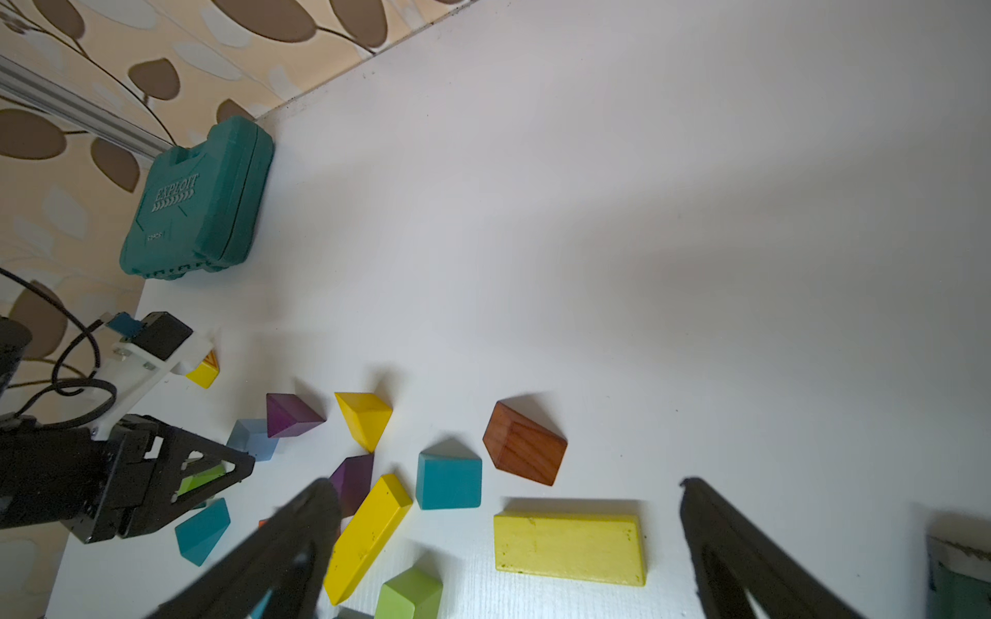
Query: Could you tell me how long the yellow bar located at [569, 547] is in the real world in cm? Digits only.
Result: 8.7
